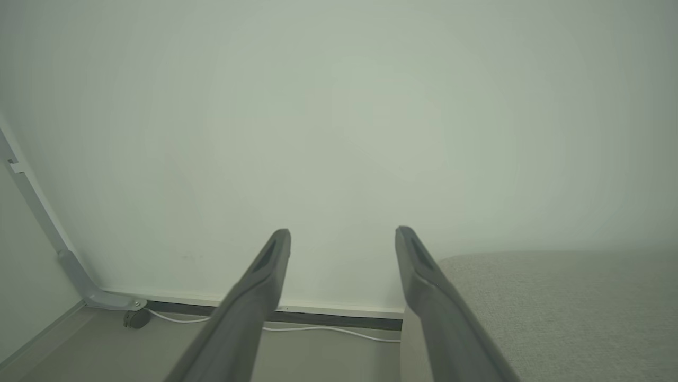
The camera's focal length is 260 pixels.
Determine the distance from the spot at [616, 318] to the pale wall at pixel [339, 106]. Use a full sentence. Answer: The spot at [616, 318] and the pale wall at pixel [339, 106] are 46.7 centimetres apart.
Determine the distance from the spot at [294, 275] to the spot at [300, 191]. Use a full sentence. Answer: The spot at [294, 275] and the spot at [300, 191] are 24.2 centimetres apart.
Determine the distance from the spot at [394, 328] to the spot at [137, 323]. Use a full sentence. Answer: The spot at [394, 328] and the spot at [137, 323] are 75.6 centimetres apart.
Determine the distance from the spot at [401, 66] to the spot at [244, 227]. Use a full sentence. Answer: The spot at [401, 66] and the spot at [244, 227] are 48.1 centimetres apart.
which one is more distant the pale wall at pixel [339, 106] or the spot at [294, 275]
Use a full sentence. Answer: Of the pale wall at pixel [339, 106] and the spot at [294, 275], the one farther from the camera is the spot at [294, 275].
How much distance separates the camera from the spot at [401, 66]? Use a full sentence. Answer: The spot at [401, 66] appears at a camera distance of 42.7 centimetres.
